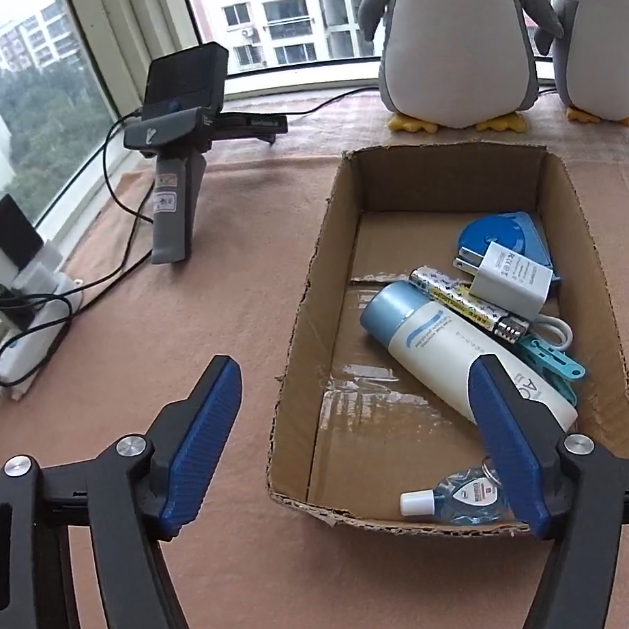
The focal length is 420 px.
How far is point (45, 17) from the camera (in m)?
0.368
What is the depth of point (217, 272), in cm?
34.9
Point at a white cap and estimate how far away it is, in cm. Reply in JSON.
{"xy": [417, 504], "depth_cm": 18.5}
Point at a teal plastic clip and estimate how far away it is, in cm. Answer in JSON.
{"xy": [557, 364], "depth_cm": 21.5}
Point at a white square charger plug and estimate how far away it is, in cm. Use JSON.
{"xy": [513, 275], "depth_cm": 24.4}
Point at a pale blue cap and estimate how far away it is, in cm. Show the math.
Location: (394, 311)
Endpoints: (369, 334), (413, 286)
Span in the image = √((413 − 369)² + (334 − 286)²) = 65 px
True span ≈ 4.1 cm
Depth = focal length × true span ÷ span in the image = 420 × 4.1 ÷ 65 = 26.5 cm
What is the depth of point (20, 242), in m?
0.304
